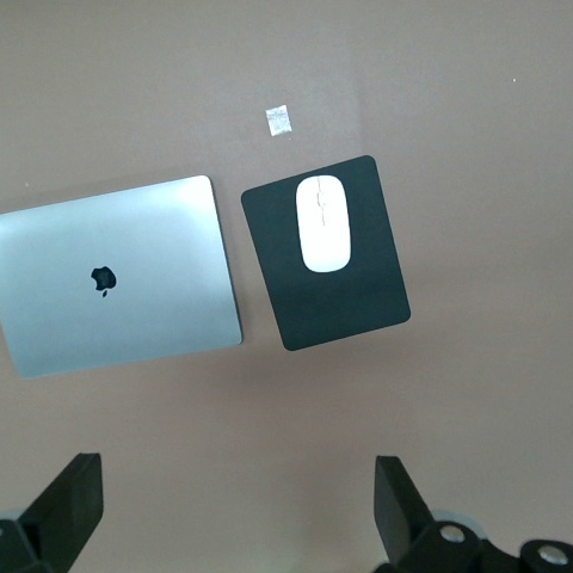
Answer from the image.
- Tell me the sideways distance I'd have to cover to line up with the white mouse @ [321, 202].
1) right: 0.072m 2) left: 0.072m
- 1) right: 0.072m
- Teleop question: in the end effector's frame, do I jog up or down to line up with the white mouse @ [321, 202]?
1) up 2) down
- 1) up
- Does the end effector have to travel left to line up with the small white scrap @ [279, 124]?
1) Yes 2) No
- 2) No
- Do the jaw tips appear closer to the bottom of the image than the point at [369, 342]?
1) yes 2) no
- 1) yes
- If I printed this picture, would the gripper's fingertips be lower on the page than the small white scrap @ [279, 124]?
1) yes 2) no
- 1) yes
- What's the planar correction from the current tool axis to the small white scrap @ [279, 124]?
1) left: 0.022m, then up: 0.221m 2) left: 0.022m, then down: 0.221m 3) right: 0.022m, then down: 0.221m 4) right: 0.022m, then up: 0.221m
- 4) right: 0.022m, then up: 0.221m
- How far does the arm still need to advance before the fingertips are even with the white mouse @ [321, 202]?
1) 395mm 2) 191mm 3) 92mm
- 1) 395mm
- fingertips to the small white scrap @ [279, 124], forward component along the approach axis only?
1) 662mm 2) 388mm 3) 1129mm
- 2) 388mm
